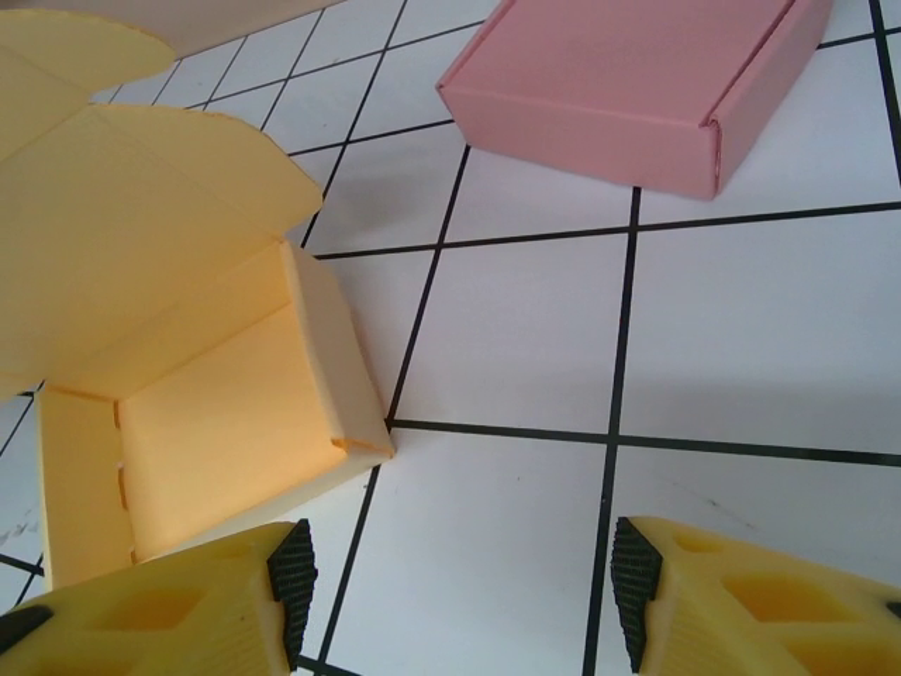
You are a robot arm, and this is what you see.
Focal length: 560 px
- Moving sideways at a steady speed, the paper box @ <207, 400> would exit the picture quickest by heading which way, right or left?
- left
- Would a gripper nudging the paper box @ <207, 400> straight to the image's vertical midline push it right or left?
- right
